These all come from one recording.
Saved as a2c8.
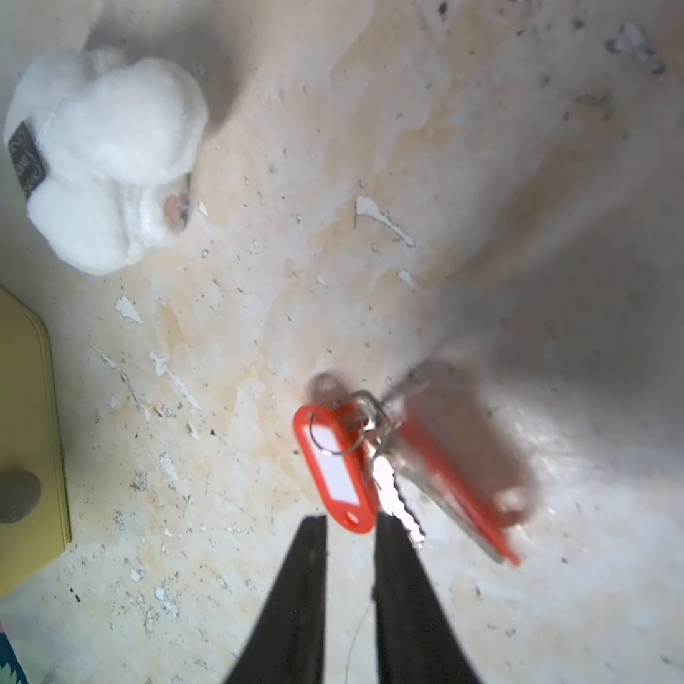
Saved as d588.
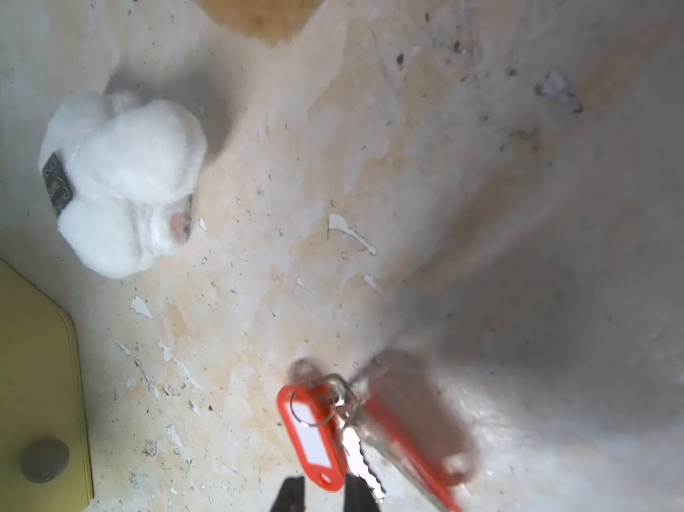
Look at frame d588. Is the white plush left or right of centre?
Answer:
Left
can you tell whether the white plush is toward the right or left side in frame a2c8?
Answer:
Left
